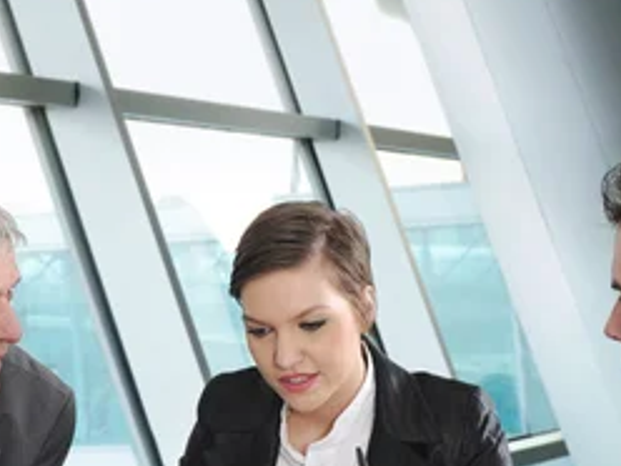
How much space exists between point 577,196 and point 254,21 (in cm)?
174

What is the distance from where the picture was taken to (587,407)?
486cm

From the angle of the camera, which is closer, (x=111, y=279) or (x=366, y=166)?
(x=111, y=279)

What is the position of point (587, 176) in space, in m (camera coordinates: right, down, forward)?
(0.91, -0.18, 4.47)

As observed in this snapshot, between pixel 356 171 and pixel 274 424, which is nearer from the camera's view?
pixel 274 424

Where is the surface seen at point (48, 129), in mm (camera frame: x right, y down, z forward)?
(-879, -350, 4395)

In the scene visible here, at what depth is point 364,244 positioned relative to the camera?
249cm

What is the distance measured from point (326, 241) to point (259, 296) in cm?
16

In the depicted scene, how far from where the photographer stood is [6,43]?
437cm

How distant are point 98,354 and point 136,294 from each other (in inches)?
10.1

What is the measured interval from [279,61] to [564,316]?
1682 millimetres

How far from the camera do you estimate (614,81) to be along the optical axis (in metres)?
4.41

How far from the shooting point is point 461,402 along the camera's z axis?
2338mm

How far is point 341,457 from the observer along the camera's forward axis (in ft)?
7.66

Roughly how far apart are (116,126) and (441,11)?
1.27 metres

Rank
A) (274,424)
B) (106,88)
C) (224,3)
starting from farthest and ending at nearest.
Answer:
(224,3) → (106,88) → (274,424)

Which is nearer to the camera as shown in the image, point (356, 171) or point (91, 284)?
point (91, 284)

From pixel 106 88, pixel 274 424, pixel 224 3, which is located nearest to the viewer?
pixel 274 424

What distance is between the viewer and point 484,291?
6.43 metres

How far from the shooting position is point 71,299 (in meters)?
4.45

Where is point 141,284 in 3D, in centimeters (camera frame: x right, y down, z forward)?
(-57, 17, 439)

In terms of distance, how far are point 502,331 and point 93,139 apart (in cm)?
276

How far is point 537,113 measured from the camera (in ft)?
14.9
